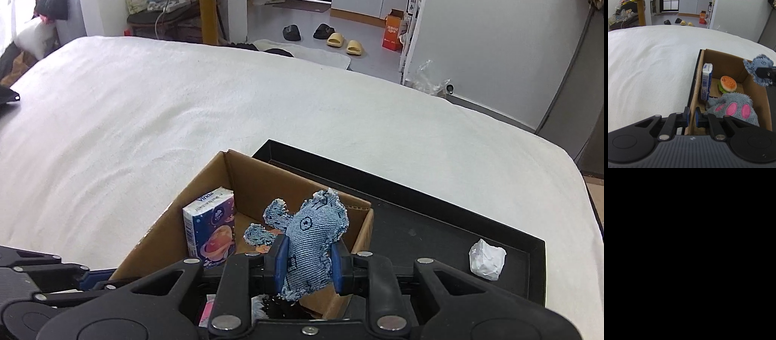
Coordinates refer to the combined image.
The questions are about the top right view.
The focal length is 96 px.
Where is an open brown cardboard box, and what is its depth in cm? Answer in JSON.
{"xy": [731, 62], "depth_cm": 24.0}
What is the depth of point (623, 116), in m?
0.205
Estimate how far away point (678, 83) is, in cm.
28.9
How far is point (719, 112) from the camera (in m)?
0.175
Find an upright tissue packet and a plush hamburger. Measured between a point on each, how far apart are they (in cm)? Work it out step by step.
Upright tissue packet: pixel (706, 81), depth: about 19.7 cm
Plush hamburger: pixel (728, 84), depth: about 24.3 cm
Offset in the image plane: about 6.7 cm
Depth offset = 24.3 - 19.7 = 4.6 cm
Straight-line distance = sqrt(offset in the image plane^2 + depth offset^2) = sqrt(6.7^2 + 4.6^2) = 8.1 cm
